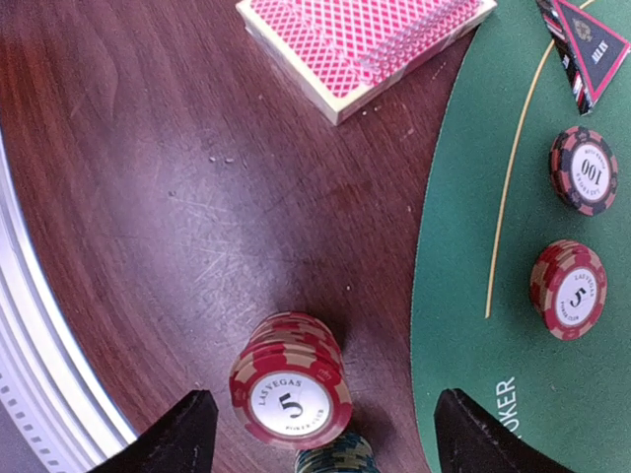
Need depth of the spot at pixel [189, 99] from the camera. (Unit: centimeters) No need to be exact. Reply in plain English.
Relative to the camera, the spot at pixel [189, 99] sits at a depth of 14 cm.
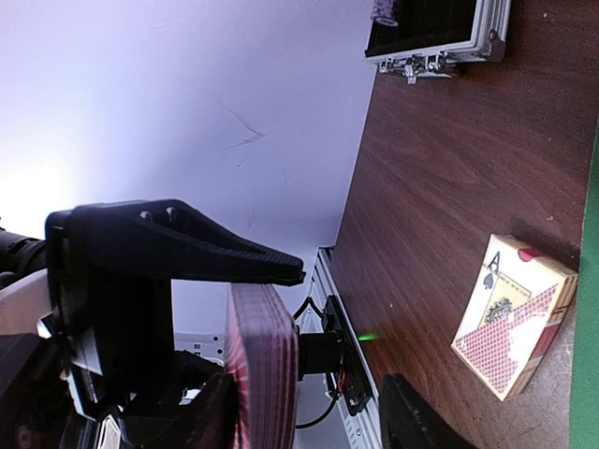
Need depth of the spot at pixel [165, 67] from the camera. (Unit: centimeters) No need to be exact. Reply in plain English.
Relative to the camera, the spot at pixel [165, 67] sits at a depth of 41 cm.
